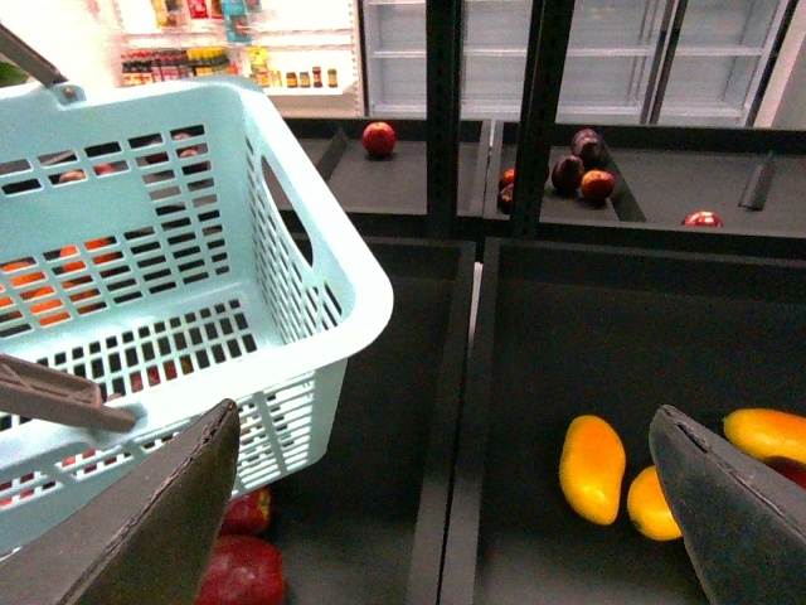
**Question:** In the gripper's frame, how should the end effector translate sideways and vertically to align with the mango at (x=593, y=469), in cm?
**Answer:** It's 17.4 centimeters right and 30.4 centimeters down.

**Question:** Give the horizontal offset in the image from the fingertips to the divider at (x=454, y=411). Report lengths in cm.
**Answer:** Roughly 4.2 centimeters right for the divider at (x=454, y=411).

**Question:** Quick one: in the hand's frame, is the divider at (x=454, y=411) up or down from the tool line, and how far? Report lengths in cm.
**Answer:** It's 27.3 centimeters down in the gripper's frame.

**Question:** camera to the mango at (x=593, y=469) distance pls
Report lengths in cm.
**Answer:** 47.9 centimeters or so.

